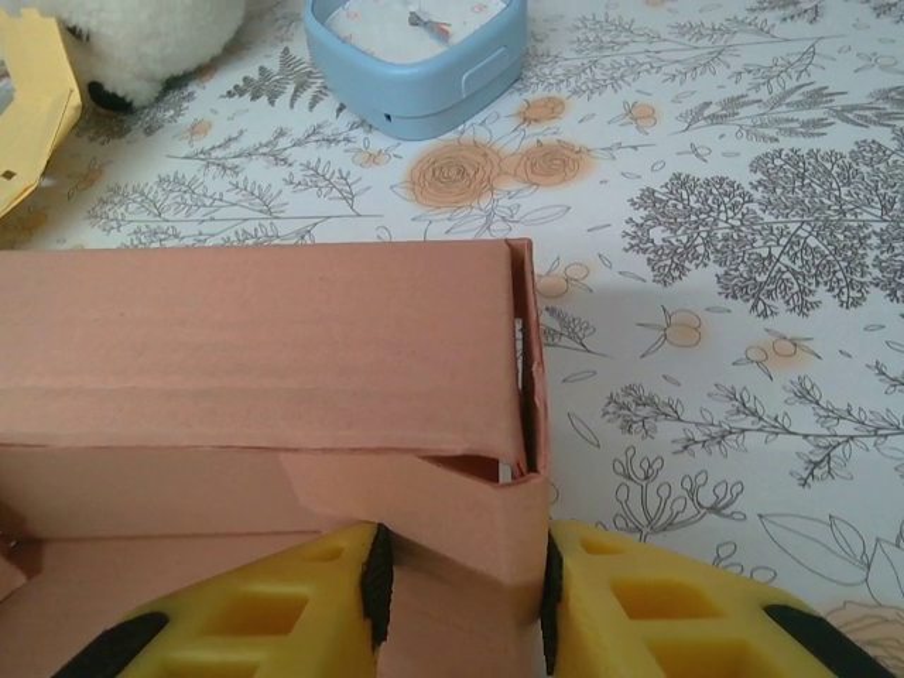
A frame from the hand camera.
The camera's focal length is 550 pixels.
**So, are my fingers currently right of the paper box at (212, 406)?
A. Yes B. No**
A

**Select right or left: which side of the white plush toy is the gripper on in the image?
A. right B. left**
A

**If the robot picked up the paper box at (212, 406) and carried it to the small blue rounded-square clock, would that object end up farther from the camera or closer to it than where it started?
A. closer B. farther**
B

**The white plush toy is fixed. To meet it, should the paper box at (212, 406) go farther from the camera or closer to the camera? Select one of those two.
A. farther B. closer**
A

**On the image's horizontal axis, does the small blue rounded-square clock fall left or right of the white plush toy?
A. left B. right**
B

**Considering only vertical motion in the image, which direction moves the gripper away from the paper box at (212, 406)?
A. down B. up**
A

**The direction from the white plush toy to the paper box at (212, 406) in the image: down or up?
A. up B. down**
B

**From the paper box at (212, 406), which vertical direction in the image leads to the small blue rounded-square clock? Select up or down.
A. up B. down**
A

